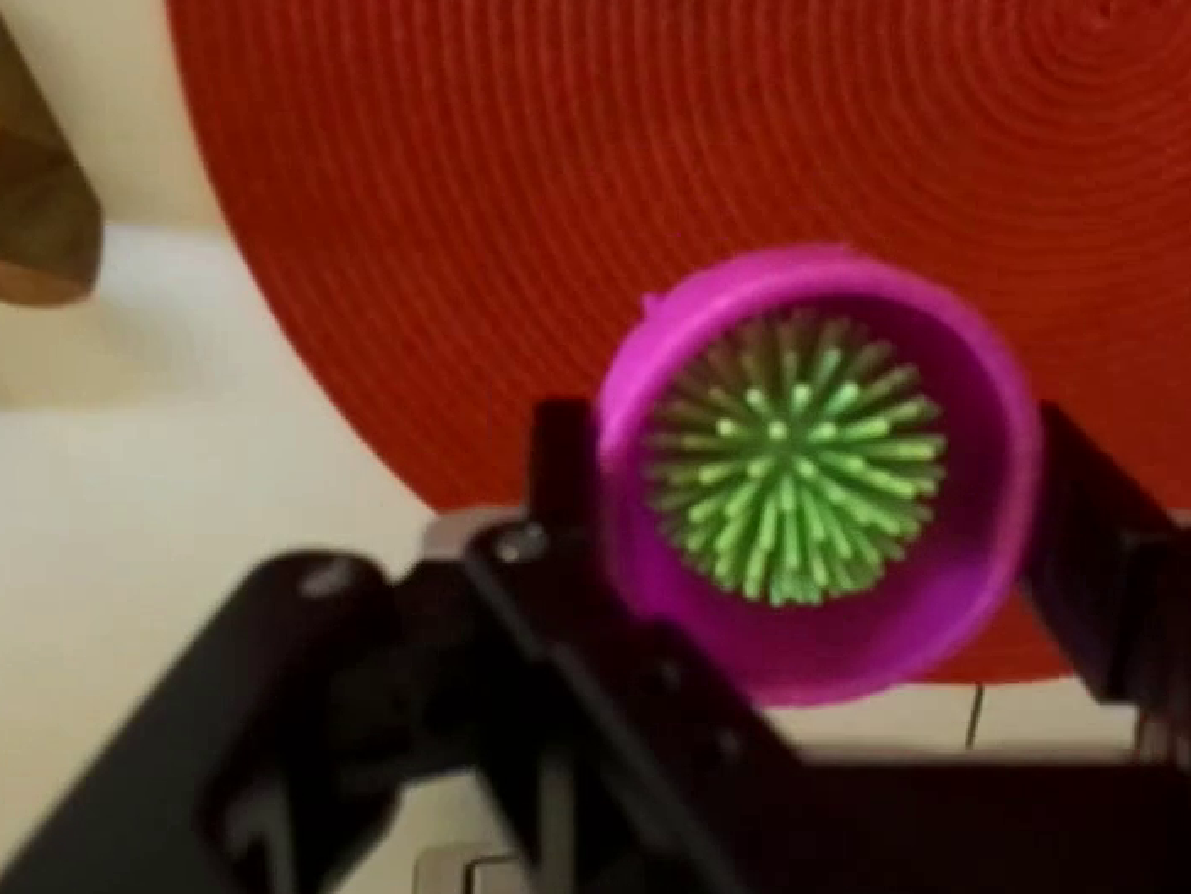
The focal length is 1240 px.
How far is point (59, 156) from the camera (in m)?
0.242
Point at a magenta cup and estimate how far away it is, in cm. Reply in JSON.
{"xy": [801, 654], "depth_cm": 15.7}
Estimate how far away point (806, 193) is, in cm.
26.1
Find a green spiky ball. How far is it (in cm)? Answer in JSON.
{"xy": [794, 443], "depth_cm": 15.3}
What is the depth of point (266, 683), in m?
0.100
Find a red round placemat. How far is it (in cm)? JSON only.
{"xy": [1132, 16], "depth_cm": 24.6}
